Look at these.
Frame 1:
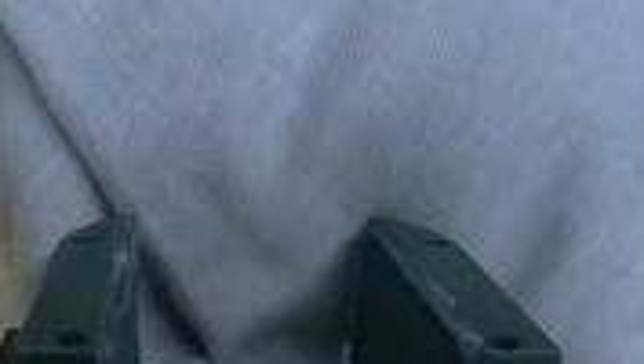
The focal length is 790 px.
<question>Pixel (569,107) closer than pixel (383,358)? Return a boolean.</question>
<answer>False</answer>
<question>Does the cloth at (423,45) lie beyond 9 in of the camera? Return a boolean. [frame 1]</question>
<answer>False</answer>
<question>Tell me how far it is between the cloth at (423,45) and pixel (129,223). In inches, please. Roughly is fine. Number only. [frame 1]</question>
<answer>2</answer>
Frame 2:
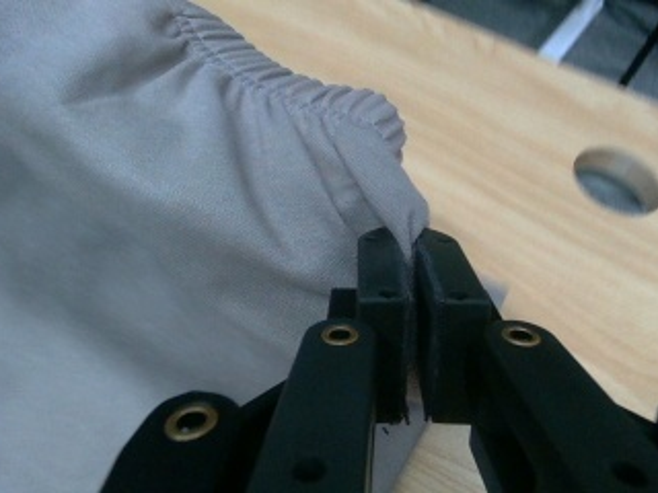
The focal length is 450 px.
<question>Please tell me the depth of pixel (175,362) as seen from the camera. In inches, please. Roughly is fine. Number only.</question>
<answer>7</answer>
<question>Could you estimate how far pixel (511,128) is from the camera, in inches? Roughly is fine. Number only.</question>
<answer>10</answer>
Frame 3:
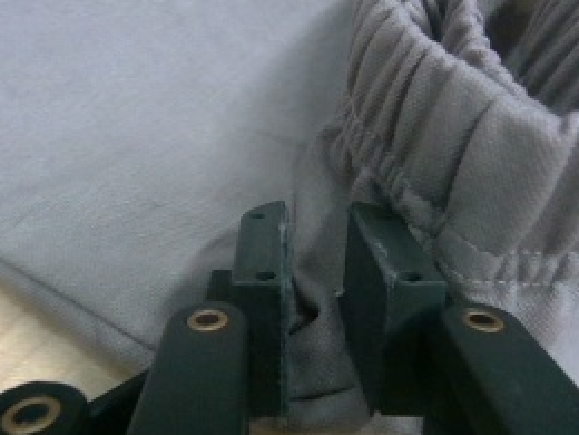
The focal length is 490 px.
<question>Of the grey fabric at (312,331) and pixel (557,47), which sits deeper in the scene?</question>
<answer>pixel (557,47)</answer>
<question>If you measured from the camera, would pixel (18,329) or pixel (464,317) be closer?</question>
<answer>pixel (464,317)</answer>
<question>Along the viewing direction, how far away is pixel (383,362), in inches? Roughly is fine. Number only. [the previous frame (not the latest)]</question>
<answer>3</answer>
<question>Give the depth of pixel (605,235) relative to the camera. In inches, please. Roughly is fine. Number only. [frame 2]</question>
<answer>8</answer>
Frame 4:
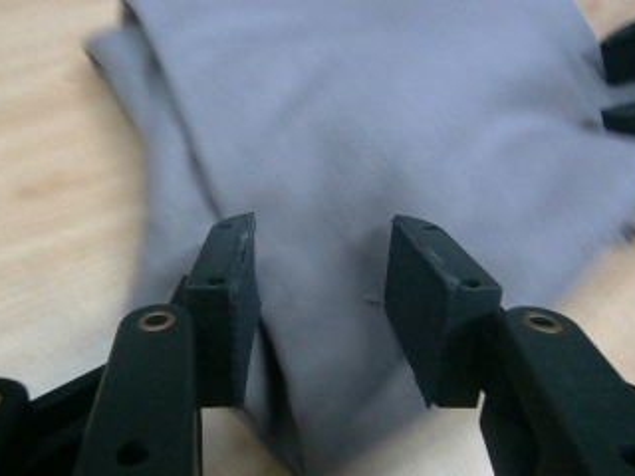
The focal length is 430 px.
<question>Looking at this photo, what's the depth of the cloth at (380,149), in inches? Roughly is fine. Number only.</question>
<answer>6</answer>
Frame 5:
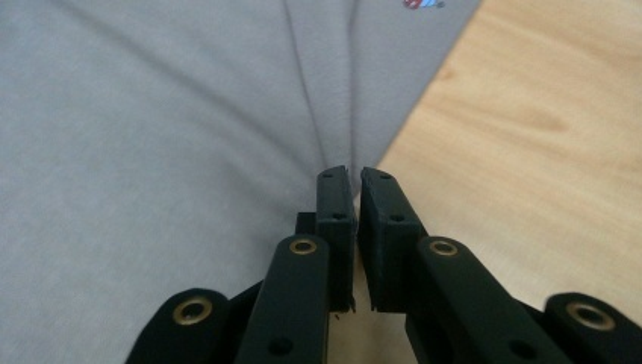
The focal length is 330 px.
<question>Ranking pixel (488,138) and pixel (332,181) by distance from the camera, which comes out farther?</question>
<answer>pixel (488,138)</answer>
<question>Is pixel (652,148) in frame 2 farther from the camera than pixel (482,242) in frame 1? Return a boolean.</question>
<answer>True</answer>
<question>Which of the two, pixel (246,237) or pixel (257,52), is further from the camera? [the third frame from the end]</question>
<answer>pixel (257,52)</answer>
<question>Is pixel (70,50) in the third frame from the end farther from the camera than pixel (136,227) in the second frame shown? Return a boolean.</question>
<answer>True</answer>
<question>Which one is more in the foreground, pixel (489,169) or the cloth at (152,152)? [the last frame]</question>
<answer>cloth at (152,152)</answer>
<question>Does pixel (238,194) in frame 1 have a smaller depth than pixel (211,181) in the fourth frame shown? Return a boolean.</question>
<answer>True</answer>
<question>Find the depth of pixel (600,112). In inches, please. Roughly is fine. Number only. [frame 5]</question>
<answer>6</answer>
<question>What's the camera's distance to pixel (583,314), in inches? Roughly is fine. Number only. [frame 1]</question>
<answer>4</answer>
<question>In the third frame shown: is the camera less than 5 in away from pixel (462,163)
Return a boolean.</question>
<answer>True</answer>
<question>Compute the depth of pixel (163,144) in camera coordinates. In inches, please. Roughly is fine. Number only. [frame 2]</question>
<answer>4</answer>
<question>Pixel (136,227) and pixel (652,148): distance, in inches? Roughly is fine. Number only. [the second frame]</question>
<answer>11</answer>
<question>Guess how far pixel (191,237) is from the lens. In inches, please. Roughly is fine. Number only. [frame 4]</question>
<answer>5</answer>
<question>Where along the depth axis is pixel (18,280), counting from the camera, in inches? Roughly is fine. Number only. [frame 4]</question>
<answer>5</answer>
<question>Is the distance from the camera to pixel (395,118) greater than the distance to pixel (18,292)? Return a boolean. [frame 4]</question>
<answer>True</answer>
